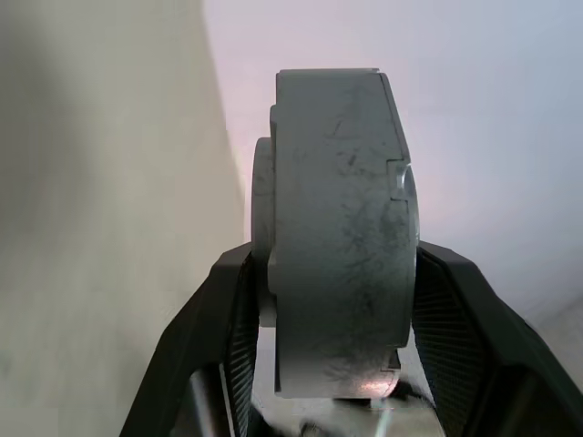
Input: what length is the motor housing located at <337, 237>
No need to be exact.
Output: I make the motor housing located at <337, 237> about 9 cm.
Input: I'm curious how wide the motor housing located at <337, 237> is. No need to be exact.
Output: Roughly 3 cm.
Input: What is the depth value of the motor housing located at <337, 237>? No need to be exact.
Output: 8 cm from the camera.
